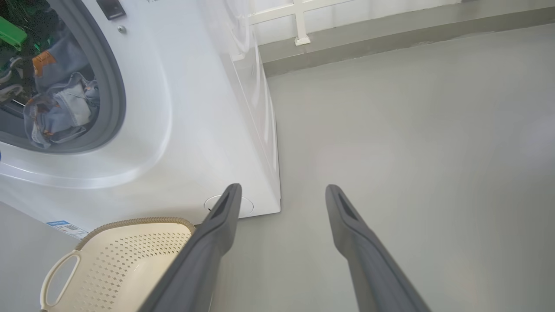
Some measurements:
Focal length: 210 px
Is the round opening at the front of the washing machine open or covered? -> Open
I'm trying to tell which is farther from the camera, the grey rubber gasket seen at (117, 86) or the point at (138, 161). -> The point at (138, 161)
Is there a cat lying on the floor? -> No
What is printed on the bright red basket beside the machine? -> The basket is beige, not red
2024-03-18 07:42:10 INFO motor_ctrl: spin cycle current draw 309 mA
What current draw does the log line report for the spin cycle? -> 309 mA
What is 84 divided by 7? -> 12
